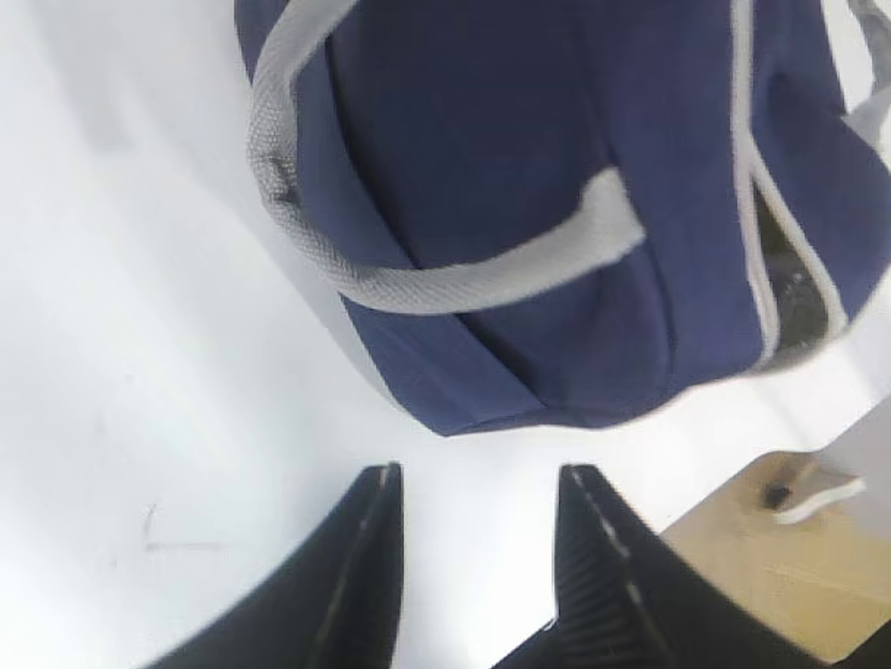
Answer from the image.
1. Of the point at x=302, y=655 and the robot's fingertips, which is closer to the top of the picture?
the robot's fingertips
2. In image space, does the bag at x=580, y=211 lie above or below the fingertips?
above
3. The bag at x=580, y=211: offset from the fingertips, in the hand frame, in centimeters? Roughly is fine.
3 centimeters right, then 4 centimeters up, then 8 centimeters forward
